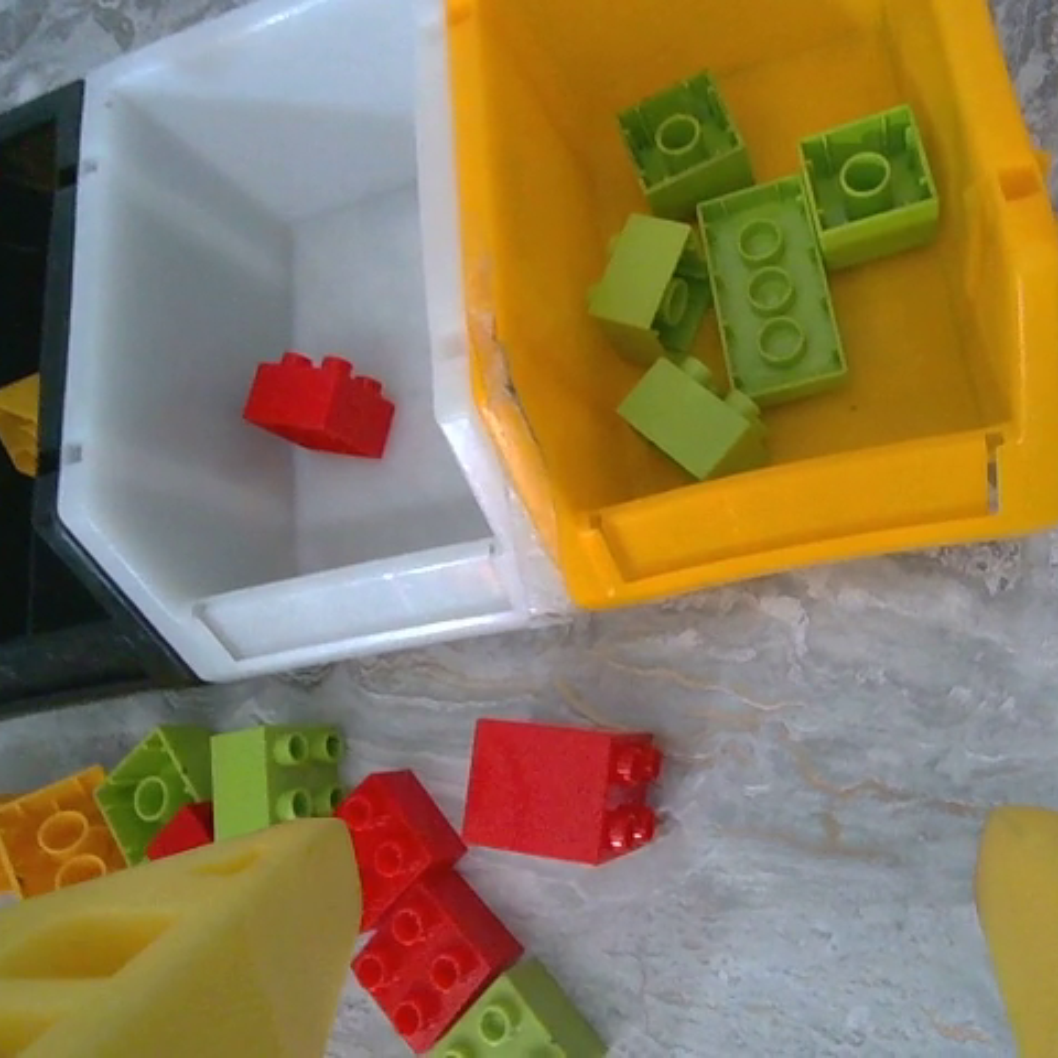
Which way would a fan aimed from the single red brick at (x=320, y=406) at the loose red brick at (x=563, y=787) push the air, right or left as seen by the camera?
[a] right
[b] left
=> [a] right
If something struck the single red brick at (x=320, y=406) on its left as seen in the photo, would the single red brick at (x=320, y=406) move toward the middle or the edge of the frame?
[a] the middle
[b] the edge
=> [a] the middle
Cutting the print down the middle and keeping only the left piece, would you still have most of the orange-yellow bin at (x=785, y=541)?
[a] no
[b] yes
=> [a] no
